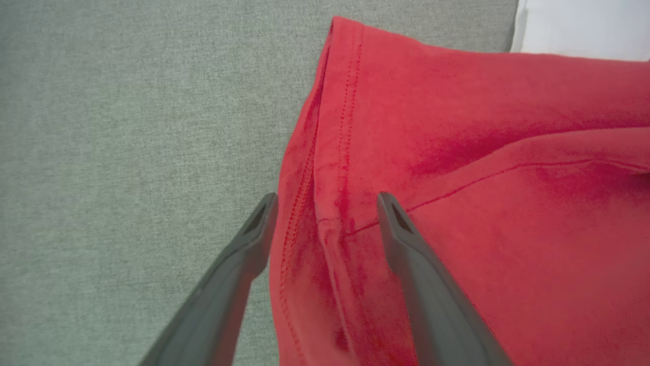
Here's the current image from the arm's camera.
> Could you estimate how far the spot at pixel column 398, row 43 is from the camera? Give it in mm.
141 mm.
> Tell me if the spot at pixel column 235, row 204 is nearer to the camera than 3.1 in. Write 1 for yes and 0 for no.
0
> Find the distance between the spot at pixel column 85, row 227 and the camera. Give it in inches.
4.9 in.
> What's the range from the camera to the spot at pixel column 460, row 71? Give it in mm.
139 mm.
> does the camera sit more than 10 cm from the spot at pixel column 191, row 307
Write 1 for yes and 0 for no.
0
